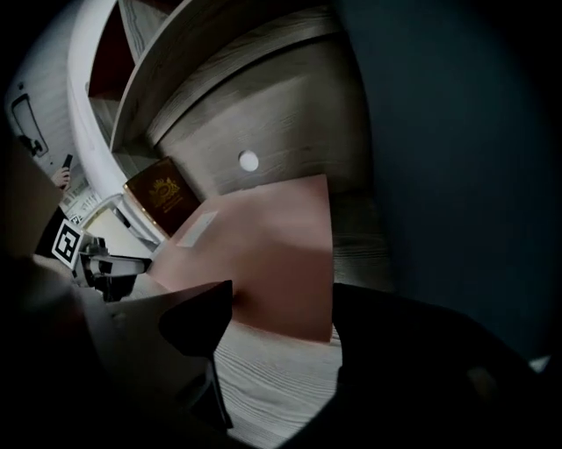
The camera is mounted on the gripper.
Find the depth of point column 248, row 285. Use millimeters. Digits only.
102

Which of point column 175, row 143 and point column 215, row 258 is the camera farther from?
point column 175, row 143

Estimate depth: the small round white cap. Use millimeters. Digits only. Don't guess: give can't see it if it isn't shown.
278

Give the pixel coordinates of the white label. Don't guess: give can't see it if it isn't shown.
column 198, row 226

